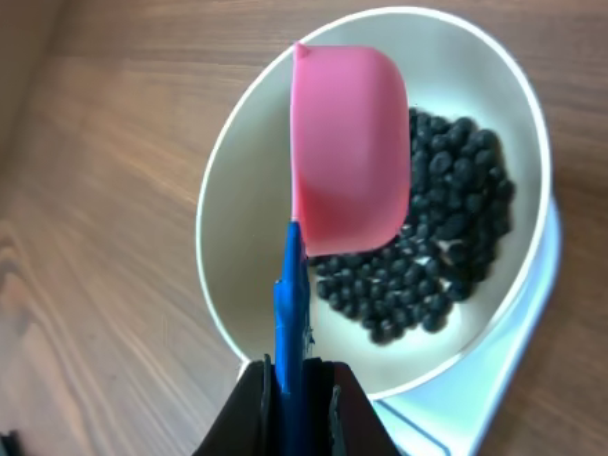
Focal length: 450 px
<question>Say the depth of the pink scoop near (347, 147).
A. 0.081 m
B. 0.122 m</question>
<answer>B</answer>
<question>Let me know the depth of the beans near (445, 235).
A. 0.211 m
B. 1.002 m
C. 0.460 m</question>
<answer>A</answer>
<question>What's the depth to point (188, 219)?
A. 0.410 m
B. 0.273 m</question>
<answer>A</answer>
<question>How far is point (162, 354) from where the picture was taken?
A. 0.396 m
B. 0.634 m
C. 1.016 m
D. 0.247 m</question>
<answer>A</answer>
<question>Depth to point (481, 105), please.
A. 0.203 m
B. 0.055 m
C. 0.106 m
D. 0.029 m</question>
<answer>A</answer>
